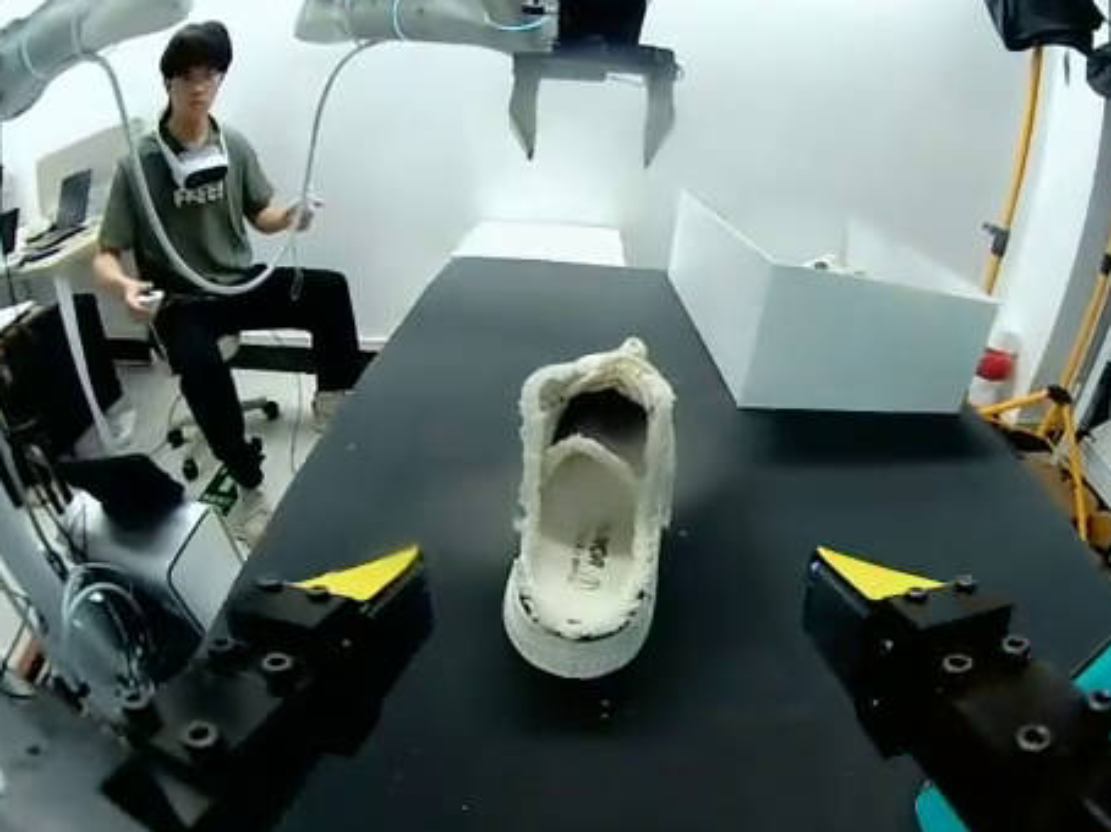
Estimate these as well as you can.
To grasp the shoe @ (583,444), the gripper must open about 7 centimeters.
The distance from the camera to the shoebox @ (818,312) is 43 centimeters.
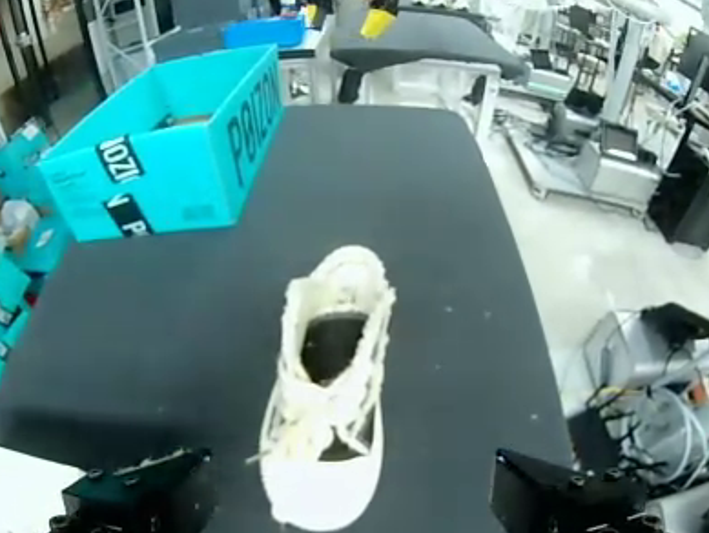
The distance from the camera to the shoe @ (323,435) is 26 centimeters.
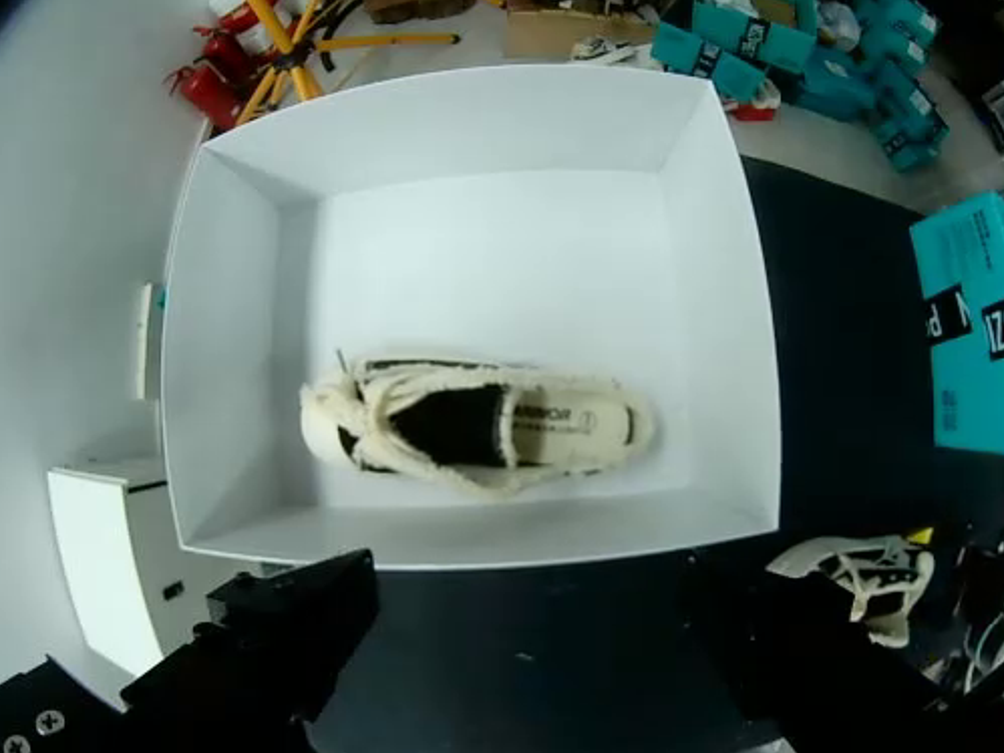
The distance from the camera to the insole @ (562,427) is 32 centimeters.
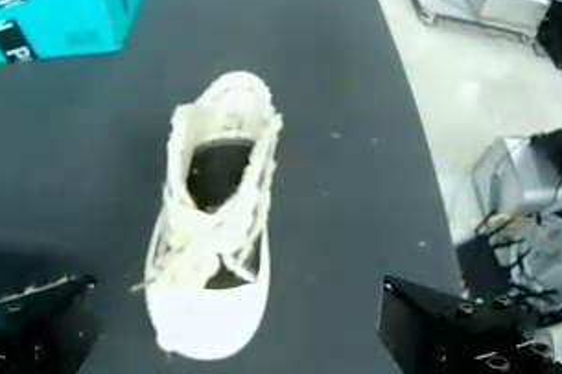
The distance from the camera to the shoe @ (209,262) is 26 centimeters.
